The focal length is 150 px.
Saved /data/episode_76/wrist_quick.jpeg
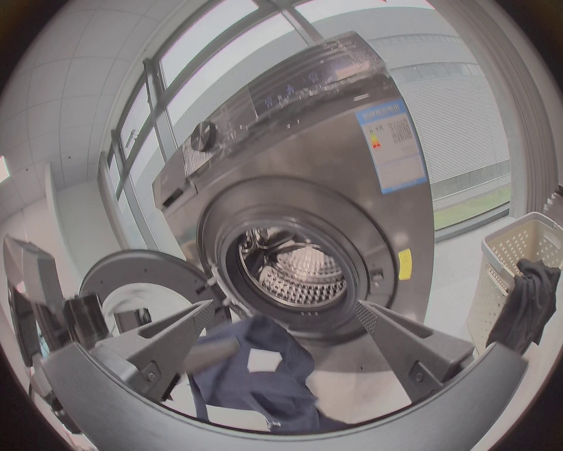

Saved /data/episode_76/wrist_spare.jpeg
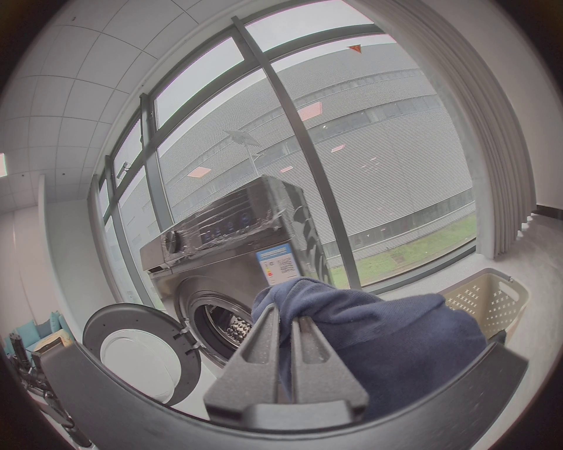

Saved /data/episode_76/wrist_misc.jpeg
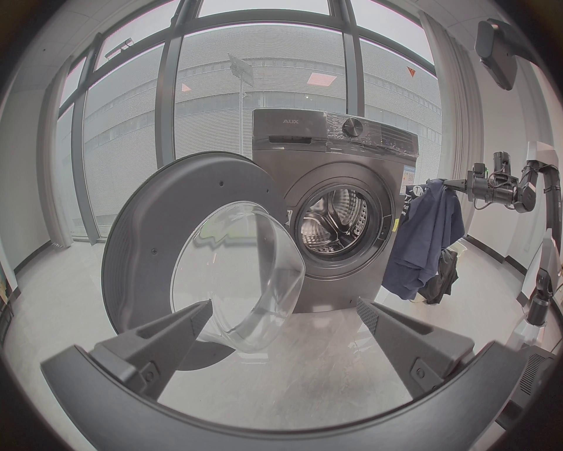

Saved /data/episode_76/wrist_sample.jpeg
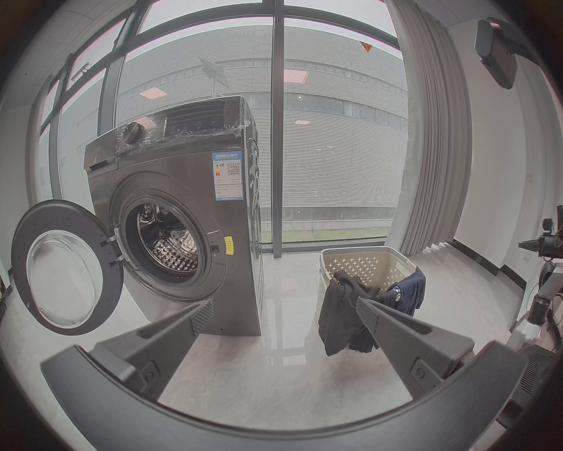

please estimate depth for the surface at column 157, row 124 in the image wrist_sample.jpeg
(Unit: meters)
Depth: 0.256 metres.

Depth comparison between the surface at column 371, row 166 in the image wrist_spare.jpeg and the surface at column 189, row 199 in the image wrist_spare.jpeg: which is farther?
It's the surface at column 189, row 199 in the image wrist_spare.jpeg.

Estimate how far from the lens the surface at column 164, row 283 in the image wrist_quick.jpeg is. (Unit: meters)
The surface at column 164, row 283 in the image wrist_quick.jpeg sits about 0.297 metres away.

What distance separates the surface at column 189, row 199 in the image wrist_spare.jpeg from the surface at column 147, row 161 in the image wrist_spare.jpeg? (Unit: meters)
I get 0.741 metres.

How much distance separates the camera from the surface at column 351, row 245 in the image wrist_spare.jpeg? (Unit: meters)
Maybe 0.998 metres.

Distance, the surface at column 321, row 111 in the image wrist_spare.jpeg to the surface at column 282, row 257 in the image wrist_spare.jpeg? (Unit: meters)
Just about 1.049 metres.

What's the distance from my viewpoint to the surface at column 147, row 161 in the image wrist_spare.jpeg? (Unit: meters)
I'd say 1.234 metres.

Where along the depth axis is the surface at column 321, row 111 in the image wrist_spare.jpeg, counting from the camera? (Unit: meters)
Estimated at 0.866 metres.

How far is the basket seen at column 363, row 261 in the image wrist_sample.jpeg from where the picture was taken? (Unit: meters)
Roughly 0.642 metres from the viewpoint.

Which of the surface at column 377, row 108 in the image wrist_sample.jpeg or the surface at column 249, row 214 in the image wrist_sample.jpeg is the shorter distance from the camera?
The surface at column 249, row 214 in the image wrist_sample.jpeg is nearer.

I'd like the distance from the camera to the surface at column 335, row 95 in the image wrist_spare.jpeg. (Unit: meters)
I'd estimate 0.812 metres.

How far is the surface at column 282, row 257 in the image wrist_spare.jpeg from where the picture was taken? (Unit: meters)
I'd estimate 0.268 metres.

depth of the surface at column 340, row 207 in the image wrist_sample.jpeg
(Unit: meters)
It's roughly 1.220 metres from the lens.

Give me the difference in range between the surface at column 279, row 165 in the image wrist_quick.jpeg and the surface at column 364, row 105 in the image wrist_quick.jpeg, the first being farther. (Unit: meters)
I'd say 0.068 metres.

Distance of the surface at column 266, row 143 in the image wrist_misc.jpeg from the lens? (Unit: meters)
That's 0.400 metres.

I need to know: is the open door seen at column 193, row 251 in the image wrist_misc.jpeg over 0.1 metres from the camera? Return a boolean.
true

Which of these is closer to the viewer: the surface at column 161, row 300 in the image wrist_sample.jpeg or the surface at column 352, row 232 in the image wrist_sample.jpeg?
The surface at column 161, row 300 in the image wrist_sample.jpeg is nearer the lens.

